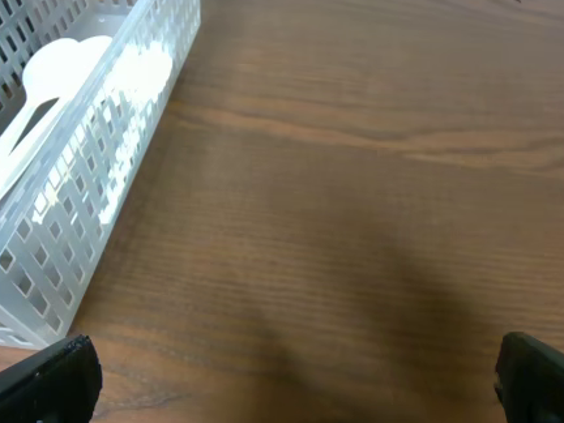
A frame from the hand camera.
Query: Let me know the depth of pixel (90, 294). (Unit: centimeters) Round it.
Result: Approximately 23 cm.
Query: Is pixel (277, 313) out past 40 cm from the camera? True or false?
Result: False.
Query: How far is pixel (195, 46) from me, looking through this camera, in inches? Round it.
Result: Depth: 15 in.
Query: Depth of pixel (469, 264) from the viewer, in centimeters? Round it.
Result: 25 cm.
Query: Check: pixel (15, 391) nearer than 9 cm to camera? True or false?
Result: True.
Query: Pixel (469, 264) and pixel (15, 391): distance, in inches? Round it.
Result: Roughly 9 in in a straight line.
